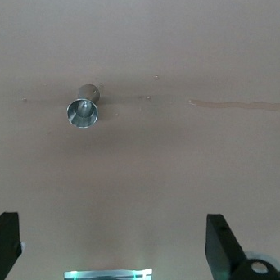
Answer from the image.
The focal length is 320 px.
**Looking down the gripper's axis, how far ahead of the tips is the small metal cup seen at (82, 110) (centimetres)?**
37.3 cm.

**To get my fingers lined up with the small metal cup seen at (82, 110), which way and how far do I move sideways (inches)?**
Left: 3.1 in.

